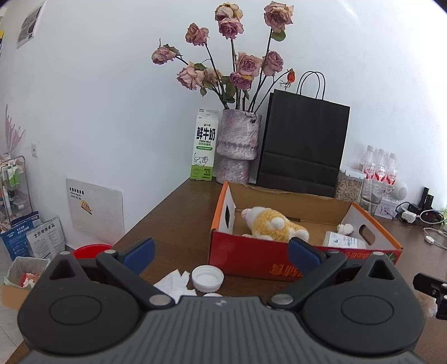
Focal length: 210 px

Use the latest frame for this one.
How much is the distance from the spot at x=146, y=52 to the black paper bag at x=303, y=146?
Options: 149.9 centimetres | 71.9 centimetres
71.9 centimetres
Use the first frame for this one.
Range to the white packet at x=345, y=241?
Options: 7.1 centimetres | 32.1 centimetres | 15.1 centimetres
32.1 centimetres
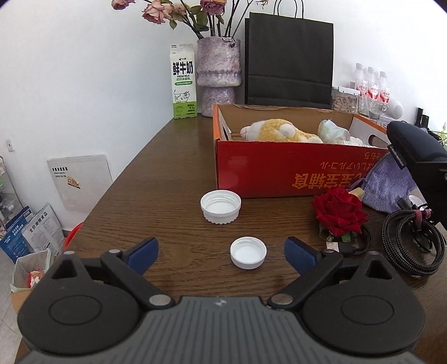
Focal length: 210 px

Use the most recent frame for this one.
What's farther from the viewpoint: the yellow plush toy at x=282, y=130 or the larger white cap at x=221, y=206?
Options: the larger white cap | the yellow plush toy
the yellow plush toy
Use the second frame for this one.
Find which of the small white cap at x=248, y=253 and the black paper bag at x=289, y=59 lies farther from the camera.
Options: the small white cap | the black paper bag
the black paper bag
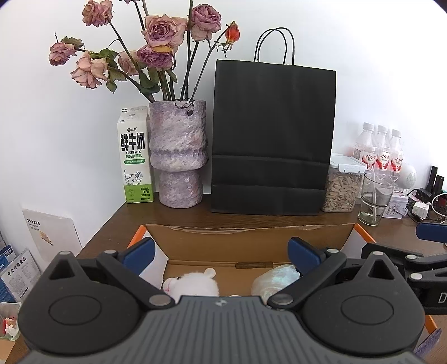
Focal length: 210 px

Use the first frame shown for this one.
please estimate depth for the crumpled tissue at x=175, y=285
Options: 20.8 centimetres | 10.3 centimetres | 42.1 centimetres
20.8 centimetres
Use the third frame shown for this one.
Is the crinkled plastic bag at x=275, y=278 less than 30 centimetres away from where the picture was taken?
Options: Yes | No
Yes
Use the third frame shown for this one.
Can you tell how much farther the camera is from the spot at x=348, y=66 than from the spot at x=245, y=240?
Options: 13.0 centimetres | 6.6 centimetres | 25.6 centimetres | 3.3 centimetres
13.0 centimetres
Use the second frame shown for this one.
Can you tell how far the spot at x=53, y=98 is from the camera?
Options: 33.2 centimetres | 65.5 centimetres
65.5 centimetres
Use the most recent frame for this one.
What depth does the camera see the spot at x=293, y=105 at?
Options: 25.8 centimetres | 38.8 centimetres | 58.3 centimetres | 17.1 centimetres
38.8 centimetres
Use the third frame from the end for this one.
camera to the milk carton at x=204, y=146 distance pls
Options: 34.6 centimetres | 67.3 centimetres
67.3 centimetres
